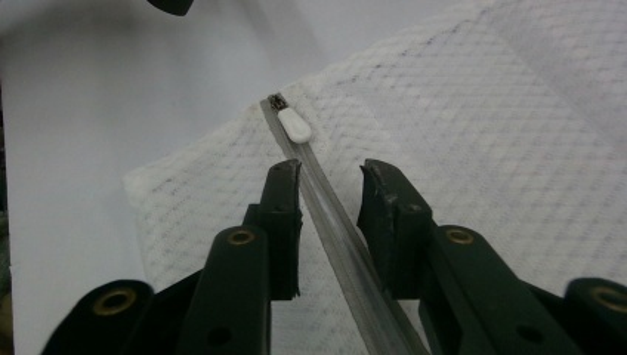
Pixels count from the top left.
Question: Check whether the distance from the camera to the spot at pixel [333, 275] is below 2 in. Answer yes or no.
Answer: no

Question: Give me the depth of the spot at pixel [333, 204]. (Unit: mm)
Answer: The camera is 135 mm from the spot at pixel [333, 204].

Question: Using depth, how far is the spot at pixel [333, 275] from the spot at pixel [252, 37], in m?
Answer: Somewhere around 0.141 m.

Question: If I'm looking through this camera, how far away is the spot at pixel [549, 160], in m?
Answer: Close to 0.122 m.

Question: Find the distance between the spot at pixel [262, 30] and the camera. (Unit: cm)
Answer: 18.6 cm, roughly.

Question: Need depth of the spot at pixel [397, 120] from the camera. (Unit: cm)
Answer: 14.4 cm or so.

